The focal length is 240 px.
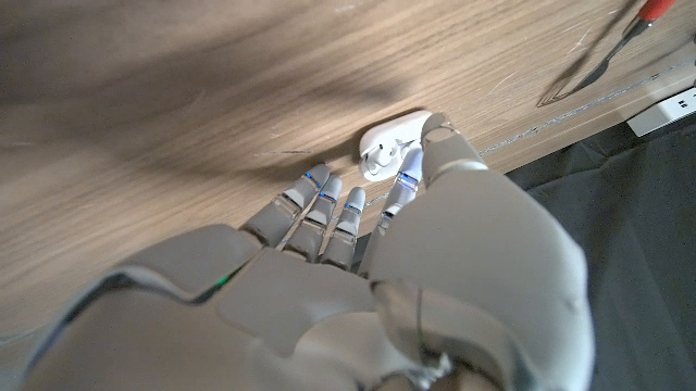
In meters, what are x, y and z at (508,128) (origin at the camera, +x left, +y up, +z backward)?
(-0.177, 0.079, -0.274)

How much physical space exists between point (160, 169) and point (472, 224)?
0.460ft

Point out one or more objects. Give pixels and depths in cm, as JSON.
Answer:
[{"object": "fork", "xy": [635, 28], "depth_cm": 17.4}, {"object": "case", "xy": [387, 141], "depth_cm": 15.6}]

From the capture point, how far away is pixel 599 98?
0.304 metres

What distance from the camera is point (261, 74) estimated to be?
96 millimetres

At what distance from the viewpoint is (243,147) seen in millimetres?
128

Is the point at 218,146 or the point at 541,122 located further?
the point at 541,122

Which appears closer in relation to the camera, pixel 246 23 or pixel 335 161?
pixel 246 23

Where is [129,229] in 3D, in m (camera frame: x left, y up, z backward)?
(0.143, -0.015, -0.156)

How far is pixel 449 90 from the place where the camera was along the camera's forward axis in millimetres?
158

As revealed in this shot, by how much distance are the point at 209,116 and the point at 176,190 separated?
5.9cm

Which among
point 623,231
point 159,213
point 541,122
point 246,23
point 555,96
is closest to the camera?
point 246,23

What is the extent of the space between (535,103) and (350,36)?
23.3 cm

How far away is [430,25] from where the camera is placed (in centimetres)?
10.7

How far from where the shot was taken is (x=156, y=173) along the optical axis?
4.76 inches

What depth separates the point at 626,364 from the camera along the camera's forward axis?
17.65 inches

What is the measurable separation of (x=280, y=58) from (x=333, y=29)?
0.074 ft

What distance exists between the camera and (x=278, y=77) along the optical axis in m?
0.100
